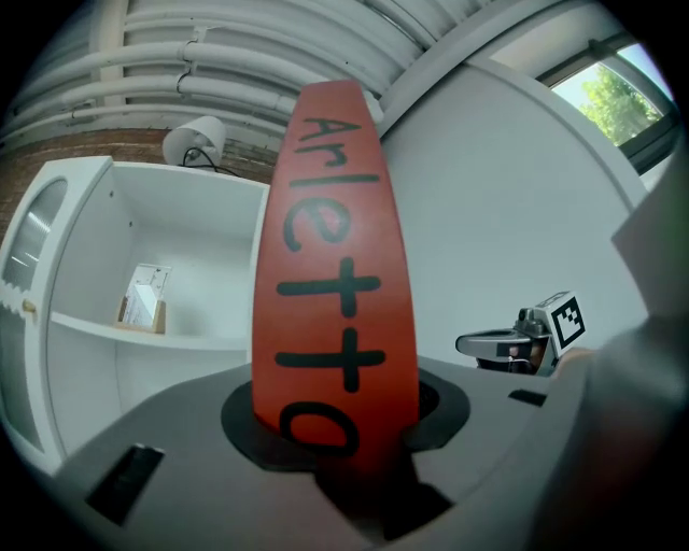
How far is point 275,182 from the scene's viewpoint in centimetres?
7.2

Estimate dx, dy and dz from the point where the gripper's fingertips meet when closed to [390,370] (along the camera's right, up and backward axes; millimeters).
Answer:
(8, 19, 59)

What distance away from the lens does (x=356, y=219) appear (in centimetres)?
6.5

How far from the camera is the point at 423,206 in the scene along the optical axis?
2.230ft

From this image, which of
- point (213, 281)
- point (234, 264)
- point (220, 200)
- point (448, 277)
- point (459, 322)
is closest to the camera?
point (220, 200)

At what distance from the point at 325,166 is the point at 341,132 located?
0.03 m

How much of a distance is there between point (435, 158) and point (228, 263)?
966 mm

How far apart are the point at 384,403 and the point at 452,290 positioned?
2.098 feet

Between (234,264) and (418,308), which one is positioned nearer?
(234,264)

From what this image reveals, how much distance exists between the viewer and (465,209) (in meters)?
0.52

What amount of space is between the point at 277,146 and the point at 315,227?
42.66 inches

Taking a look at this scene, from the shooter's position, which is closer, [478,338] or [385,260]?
[385,260]

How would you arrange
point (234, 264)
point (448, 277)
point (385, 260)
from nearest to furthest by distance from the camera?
1. point (385, 260)
2. point (234, 264)
3. point (448, 277)

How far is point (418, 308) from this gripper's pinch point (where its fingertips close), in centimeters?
63.8

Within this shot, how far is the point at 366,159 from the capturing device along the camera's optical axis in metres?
0.07

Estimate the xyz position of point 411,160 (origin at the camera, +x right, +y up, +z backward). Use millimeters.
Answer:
(366, 619, -740)

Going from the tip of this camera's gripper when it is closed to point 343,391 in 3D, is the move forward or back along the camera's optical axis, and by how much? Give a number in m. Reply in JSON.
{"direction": "back", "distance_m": 0.059}

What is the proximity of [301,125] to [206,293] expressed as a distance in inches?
18.76

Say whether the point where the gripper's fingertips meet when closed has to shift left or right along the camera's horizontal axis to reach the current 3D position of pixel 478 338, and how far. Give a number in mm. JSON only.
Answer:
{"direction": "right", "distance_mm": 181}

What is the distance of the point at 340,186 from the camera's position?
0.230 feet

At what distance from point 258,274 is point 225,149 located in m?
0.99

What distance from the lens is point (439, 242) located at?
0.61 m

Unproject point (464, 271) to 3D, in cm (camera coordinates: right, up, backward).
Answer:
(44.2, 1.1, -51.9)

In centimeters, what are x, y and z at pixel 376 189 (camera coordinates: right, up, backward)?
(1.5, 3.9, -6.9)

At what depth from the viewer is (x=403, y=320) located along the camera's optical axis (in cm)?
5.5

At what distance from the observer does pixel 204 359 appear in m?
0.31
